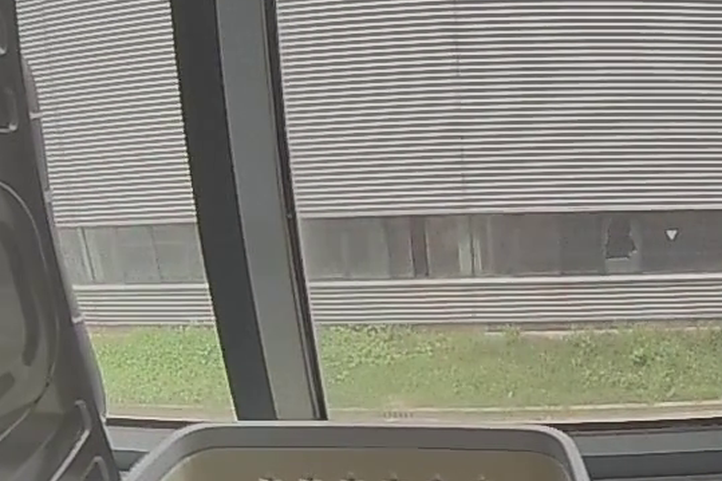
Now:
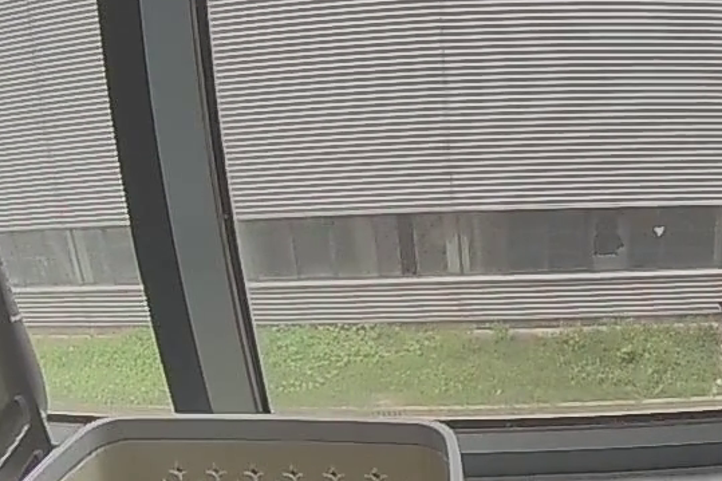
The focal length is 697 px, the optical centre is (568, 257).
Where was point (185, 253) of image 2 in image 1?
[253, 253]
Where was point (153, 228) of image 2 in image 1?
[222, 226]
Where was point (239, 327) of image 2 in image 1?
[299, 329]
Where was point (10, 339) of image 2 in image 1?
[71, 341]
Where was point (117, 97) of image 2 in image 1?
[187, 91]
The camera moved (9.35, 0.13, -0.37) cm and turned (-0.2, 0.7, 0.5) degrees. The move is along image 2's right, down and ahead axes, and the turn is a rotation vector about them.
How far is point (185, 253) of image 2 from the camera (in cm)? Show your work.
Same point in image 1: (253, 253)
Lens distortion: too large to triangulate
Depth by eye ≈ 88.4 cm
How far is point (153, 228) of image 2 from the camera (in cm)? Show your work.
Same point in image 1: (222, 226)
Lens distortion: too large to triangulate
Depth by eye ≈ 84.8 cm
